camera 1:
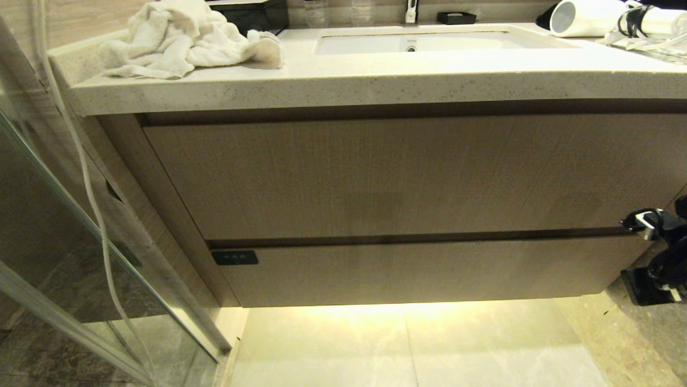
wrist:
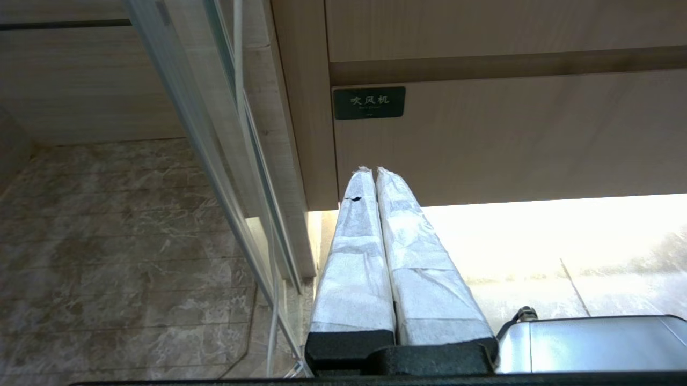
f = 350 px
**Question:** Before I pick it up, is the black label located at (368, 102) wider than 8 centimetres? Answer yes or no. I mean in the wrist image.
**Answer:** No.

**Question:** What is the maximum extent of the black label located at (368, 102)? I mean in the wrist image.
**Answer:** 10.1 centimetres.

